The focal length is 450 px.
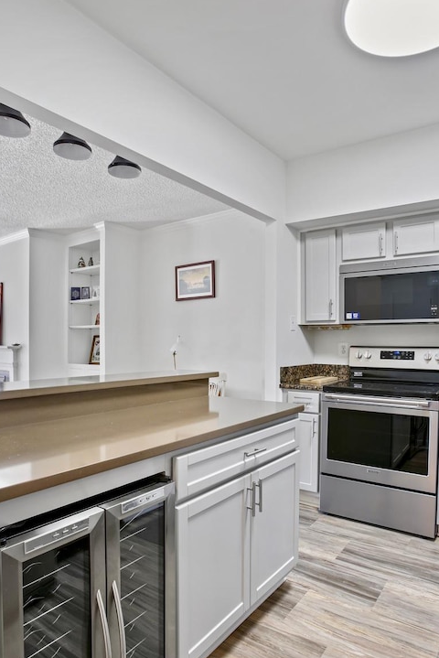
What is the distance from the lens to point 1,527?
3.29 ft

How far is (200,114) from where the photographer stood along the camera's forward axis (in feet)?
8.85

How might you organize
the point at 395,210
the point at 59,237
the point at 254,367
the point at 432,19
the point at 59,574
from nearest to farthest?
the point at 59,574 < the point at 432,19 < the point at 395,210 < the point at 254,367 < the point at 59,237

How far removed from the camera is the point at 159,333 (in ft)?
16.7

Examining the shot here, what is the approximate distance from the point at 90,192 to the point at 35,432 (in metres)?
2.91

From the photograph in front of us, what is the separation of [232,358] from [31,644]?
3424mm

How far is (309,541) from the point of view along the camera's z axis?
108 inches

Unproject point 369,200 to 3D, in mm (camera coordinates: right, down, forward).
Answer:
(1045, -879, 3203)

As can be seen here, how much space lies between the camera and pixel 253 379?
4189mm

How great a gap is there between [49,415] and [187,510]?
26.4 inches

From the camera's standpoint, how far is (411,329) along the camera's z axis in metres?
3.47

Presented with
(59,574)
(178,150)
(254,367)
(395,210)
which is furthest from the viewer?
(254,367)

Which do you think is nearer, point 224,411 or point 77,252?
point 224,411

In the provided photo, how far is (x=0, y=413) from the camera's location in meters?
1.59

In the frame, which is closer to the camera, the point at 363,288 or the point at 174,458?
the point at 174,458

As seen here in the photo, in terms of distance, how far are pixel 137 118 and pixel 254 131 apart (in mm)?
1084

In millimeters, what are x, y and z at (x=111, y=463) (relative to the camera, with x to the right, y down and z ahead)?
(-301, 375, 1243)

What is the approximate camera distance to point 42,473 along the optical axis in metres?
1.11

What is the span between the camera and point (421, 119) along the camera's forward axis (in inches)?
115

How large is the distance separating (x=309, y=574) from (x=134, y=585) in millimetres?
1378

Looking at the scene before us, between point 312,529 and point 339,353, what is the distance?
59.0 inches

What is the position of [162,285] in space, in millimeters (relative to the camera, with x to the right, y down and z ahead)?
(-630, -461, 5088)
